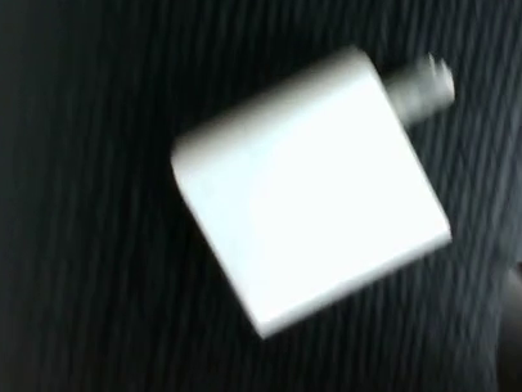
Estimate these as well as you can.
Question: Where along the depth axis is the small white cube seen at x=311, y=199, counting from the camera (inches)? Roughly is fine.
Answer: 7in

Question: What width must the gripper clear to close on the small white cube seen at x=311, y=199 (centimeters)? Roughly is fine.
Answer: 5cm

